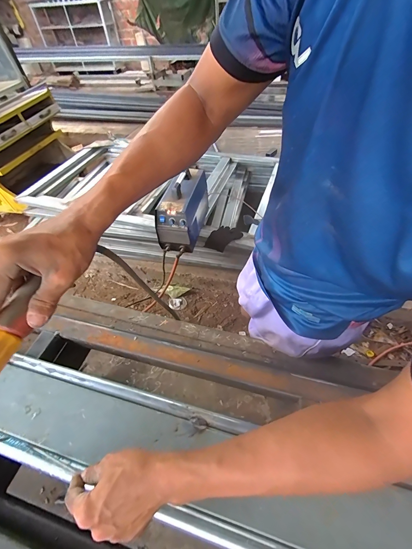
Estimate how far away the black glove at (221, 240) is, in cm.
134.0
